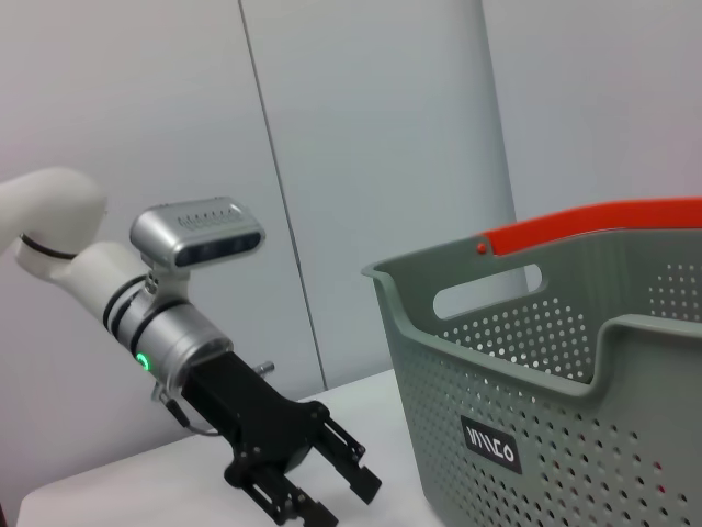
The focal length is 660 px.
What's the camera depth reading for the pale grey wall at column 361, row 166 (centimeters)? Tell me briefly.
Estimated at 88.2 centimetres.
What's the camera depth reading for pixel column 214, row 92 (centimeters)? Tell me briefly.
Estimated at 80.5 centimetres.
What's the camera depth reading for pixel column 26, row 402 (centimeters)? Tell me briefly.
Estimated at 77.9 centimetres.
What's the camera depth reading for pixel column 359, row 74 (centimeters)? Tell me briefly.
Estimated at 86.3 centimetres.
